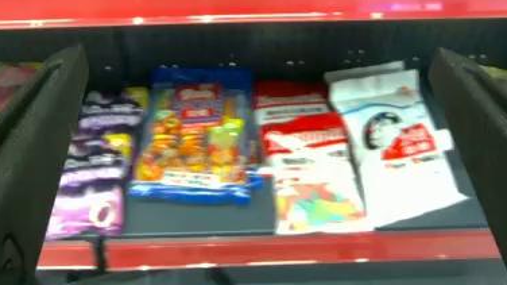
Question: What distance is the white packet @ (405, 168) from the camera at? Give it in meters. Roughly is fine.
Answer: 0.61

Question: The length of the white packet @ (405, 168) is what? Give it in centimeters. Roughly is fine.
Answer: 21

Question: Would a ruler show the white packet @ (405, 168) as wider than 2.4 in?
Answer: yes

